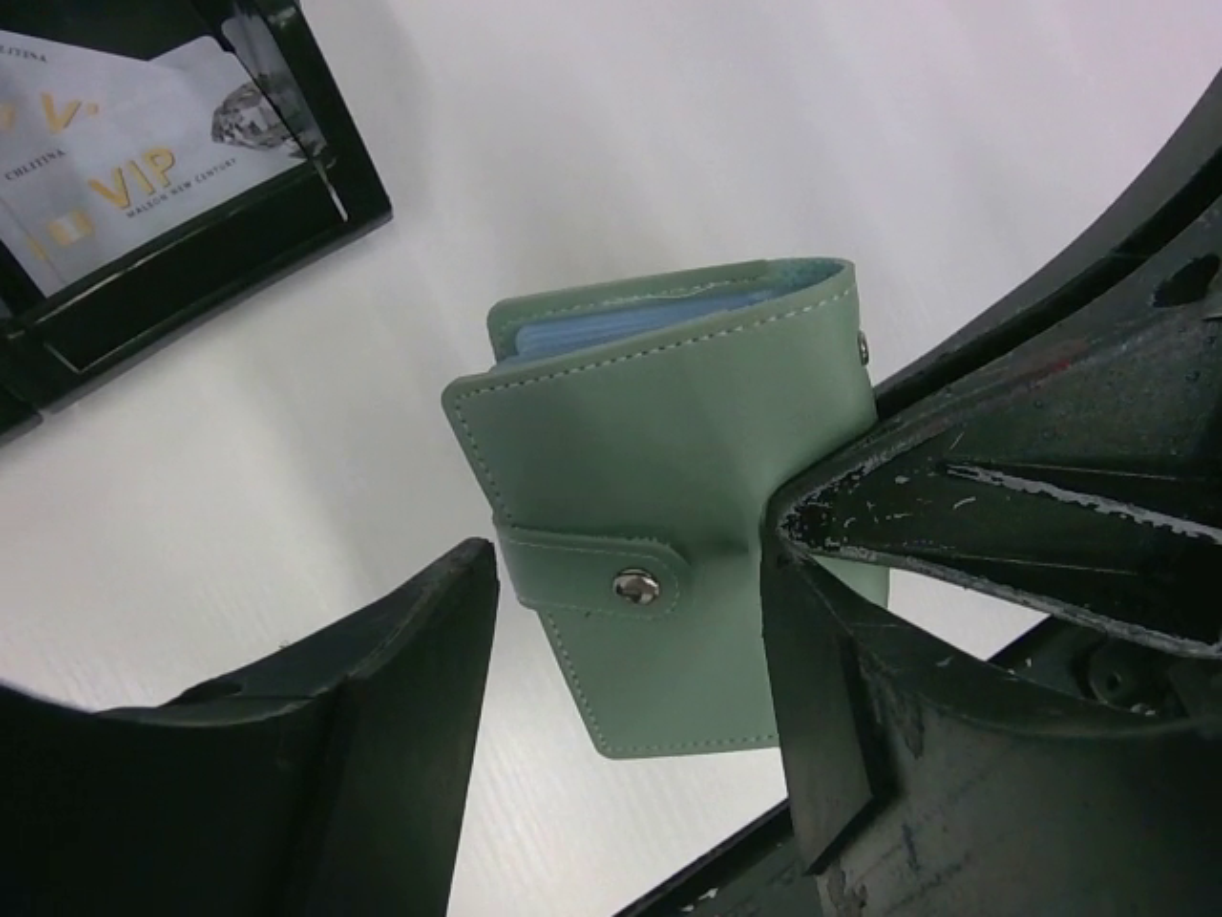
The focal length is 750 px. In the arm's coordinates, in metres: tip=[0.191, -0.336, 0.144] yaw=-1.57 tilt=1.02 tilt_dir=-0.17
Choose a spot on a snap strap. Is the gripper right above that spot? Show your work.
Snap strap: at (573, 574)
Where the gripper would land: (625, 555)
Gap right in the image ≈ -0.009 m
Gap up in the image ≈ -0.003 m
Image right, in the arm's axes = (cos(yaw), sin(yaw)) = (cos(-1.57), sin(-1.57)) = (0.001, -1.000)
Image up, in the arm's axes = (-sin(yaw), cos(yaw)) = (1.000, 0.001)
Move = gap right × image right + gap up × image up = -0.009 × (0.001, -1.000) + (-0.003) × (1.000, 0.001) = (-0.003, 0.009) m
Goal = tip + move = (0.191, -0.336) + (-0.003, 0.009) = (0.188, -0.327) m
Length of the move = √((-0.003)² + 0.009²) = 0.009 m
Lined up (within 0.02 m)? 0.009 < 0.02, so yes
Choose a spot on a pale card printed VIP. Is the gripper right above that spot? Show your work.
Pale card printed VIP: at (134, 163)
Where the gripper would land: (625, 555)
Gap right in the image ≈ -0.136 m
Gap up in the image ≈ 0.128 m
Image right, in the arm's axes = (cos(yaw), sin(yaw)) = (cos(-1.57), sin(-1.57)) = (0.001, -1.000)
Image up, in the arm's axes = (-sin(yaw), cos(yaw)) = (1.000, 0.001)
Move = gap right × image right + gap up × image up = -0.136 × (0.001, -1.000) + 0.128 × (1.000, 0.001) = (0.128, 0.136) m
Goal = tip + move = (0.191, -0.336) + (0.128, 0.136) = (0.319, -0.200) m
Length of the move = √(0.128² + 0.136²) = 0.187 m
Lined up (within 0.02 m)? 0.187 ≥ 0.02, so no
